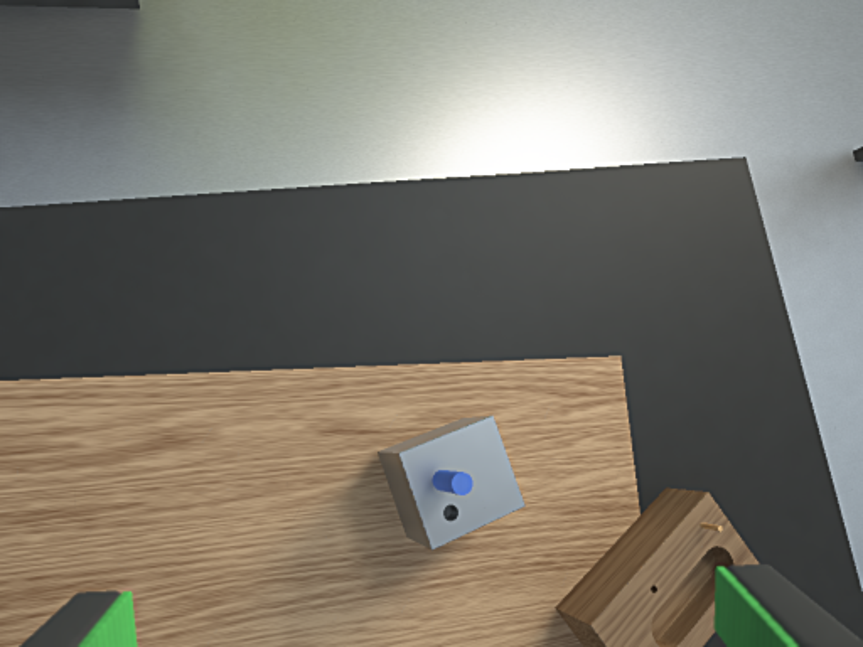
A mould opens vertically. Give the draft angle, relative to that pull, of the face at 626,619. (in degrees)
90

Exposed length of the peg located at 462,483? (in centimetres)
5

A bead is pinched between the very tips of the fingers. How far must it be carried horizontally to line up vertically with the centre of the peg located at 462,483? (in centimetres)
14

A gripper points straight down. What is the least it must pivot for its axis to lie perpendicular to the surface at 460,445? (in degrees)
0

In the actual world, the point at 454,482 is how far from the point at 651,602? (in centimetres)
25

